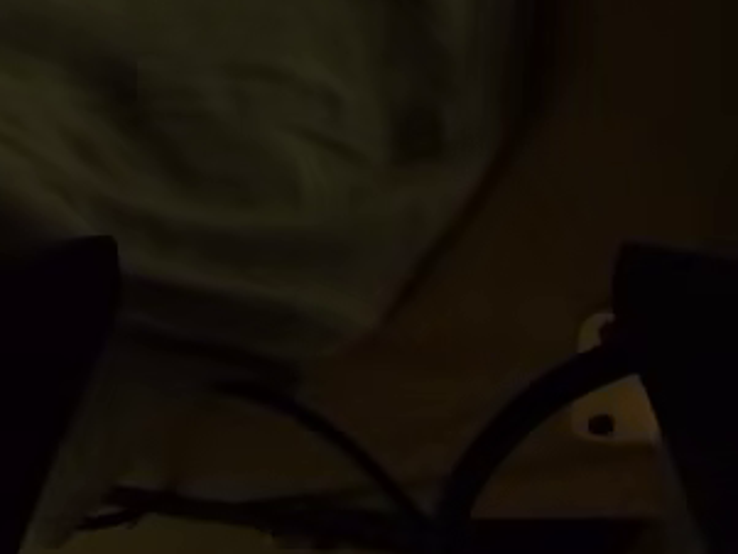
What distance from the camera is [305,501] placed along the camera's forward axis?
0.277 metres

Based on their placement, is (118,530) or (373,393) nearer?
(373,393)

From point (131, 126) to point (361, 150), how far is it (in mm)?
49

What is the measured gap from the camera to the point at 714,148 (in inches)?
6.17

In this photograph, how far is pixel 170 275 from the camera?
0.650ft

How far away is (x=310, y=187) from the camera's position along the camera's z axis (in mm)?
170

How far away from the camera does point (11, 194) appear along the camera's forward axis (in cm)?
19.5

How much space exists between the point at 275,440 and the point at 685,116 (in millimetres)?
154

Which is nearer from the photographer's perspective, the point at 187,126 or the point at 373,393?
the point at 187,126

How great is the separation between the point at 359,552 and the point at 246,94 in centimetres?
20.3

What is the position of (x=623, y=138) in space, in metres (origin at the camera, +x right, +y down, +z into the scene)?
(0.050, -0.026, 0.158)

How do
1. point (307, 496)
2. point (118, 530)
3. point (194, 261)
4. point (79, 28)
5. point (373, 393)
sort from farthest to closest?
point (118, 530)
point (307, 496)
point (373, 393)
point (194, 261)
point (79, 28)

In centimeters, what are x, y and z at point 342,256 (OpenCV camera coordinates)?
(-0.6, -0.5, 18.4)

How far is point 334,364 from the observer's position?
0.219m

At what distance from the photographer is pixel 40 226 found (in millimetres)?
201

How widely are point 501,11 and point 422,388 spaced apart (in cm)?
11.2

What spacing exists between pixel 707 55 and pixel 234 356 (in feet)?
0.440

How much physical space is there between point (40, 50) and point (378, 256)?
3.30 inches

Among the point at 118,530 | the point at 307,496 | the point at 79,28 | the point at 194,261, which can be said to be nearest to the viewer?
the point at 79,28

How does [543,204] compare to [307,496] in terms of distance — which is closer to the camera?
[543,204]

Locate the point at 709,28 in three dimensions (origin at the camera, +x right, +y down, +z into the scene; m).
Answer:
(0.062, -0.042, 0.138)

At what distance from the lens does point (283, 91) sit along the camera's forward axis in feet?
0.513

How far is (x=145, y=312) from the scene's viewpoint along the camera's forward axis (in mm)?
209
